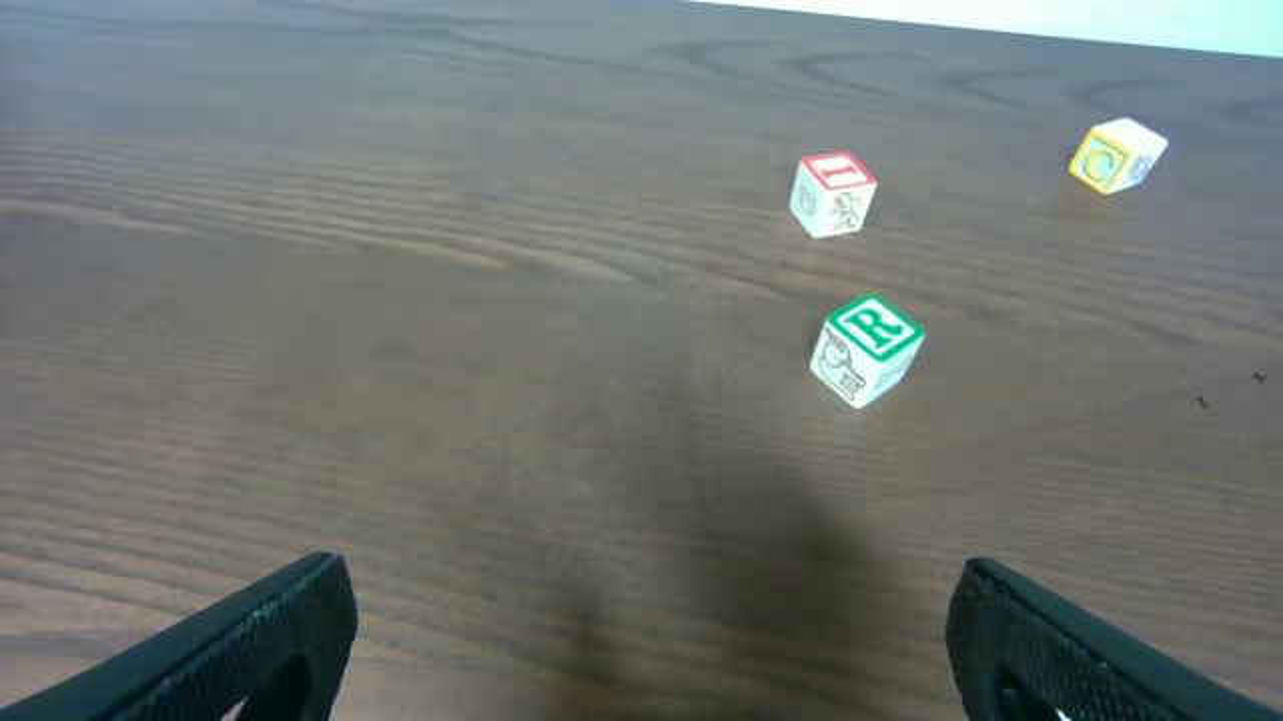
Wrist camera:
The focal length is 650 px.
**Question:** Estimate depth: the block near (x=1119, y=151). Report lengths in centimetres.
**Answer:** 36.8

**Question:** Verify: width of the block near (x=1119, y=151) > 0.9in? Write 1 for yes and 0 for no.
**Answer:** 1

